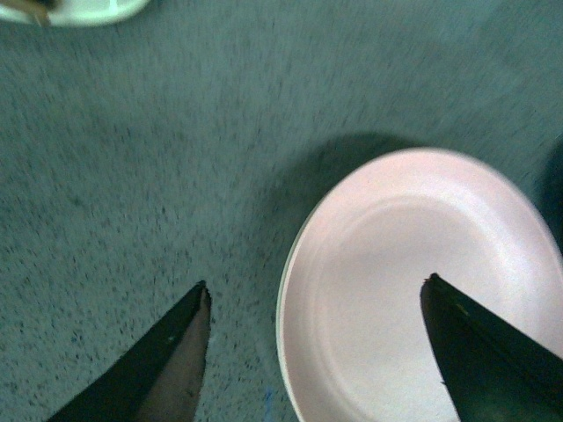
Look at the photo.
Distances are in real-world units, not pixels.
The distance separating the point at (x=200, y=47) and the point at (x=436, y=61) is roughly 0.221 m.
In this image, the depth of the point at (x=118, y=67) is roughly 0.249 m.
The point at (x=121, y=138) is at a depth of 0.240 m.
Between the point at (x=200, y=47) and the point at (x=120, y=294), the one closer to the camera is the point at (x=120, y=294).
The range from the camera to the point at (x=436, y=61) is 0.333 m.
